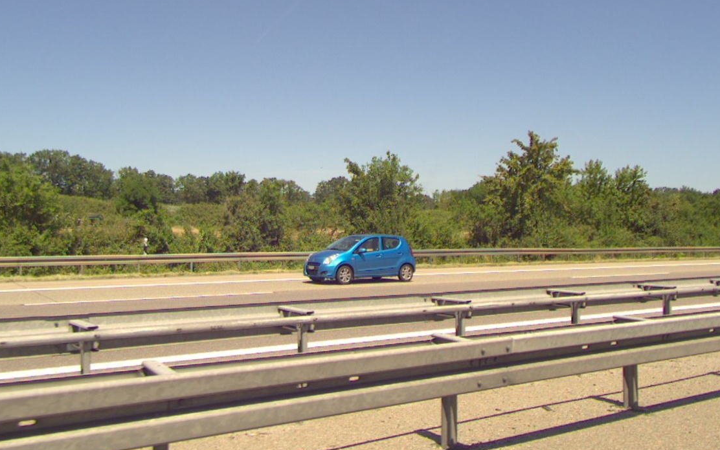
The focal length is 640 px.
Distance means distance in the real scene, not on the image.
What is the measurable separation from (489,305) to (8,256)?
55.4 feet

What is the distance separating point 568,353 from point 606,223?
1627 inches

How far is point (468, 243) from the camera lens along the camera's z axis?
34.5m

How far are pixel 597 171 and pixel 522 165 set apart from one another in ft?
38.1

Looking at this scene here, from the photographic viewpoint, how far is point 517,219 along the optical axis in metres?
37.7

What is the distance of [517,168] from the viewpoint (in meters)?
37.7

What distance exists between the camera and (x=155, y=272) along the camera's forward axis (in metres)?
20.7

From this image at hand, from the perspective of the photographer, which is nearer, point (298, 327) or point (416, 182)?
point (298, 327)

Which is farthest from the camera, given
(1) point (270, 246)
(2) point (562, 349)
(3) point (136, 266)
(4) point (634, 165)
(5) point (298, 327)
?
(4) point (634, 165)

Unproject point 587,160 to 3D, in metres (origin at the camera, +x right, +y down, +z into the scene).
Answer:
(15.81, -4.40, 47.34)

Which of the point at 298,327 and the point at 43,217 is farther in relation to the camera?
the point at 43,217

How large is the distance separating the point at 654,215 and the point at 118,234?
37.3m

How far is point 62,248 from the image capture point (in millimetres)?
22845

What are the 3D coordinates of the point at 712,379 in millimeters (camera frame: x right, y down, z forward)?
(3332, 1413, 6649)

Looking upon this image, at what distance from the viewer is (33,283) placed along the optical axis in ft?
52.8

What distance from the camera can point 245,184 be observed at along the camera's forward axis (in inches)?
1170

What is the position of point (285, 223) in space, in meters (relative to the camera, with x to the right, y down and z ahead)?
(-3.61, -0.05, 30.18)

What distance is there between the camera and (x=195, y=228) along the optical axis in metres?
26.8

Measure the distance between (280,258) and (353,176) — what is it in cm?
786

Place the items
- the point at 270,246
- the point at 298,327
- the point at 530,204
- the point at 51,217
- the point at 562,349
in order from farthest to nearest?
the point at 530,204
the point at 270,246
the point at 51,217
the point at 298,327
the point at 562,349

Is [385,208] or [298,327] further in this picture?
[385,208]

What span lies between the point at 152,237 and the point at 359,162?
1168 centimetres

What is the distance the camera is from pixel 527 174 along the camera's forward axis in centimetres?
3790
